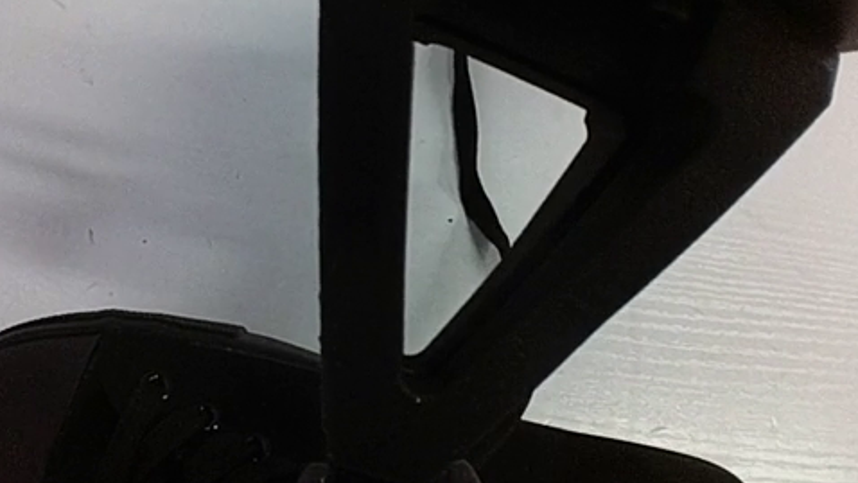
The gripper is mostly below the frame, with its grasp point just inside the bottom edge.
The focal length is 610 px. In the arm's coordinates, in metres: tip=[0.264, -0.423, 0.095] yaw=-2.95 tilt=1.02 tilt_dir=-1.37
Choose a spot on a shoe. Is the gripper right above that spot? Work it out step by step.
Shoe: pixel (135, 444)
Going straight down, the gripper lands at: (395, 481)
Gap right in the image ≈ -0.067 m
Gap up in the image ≈ 0.009 m
Image right, in the arm's axes = (cos(yaw), sin(yaw)) = (cos(-2.95), sin(-2.95)) = (-0.982, -0.190)
Image up, in the arm's axes = (-sin(yaw), cos(yaw)) = (0.190, -0.982)
Move = gap right × image right + gap up × image up = -0.067 × (-0.982, -0.190) + 0.009 × (0.190, -0.982) = (0.068, 0.004) m
Goal = tip + move = (0.264, -0.423) + (0.068, 0.004) = (0.332, -0.419) m
Length of the move = √(0.068² + 0.004²) = 0.068 m
Lined up (within 0.02 m)? 0.068 ≥ 0.02, so no
